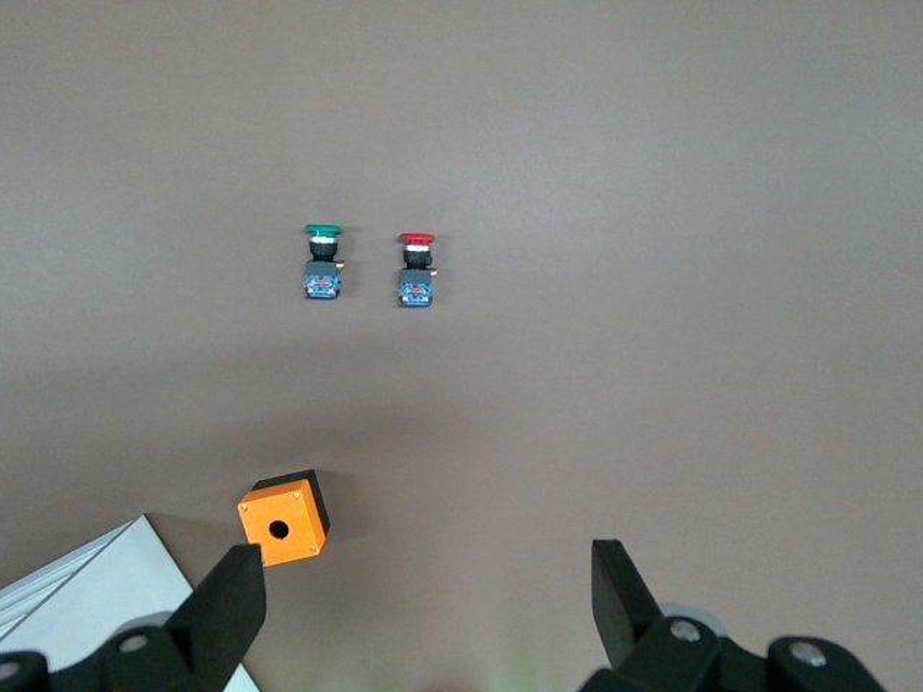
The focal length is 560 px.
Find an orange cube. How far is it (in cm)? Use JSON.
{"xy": [283, 518], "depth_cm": 60.9}
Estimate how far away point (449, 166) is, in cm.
60.7
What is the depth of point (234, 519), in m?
0.672
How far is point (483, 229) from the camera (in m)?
0.621
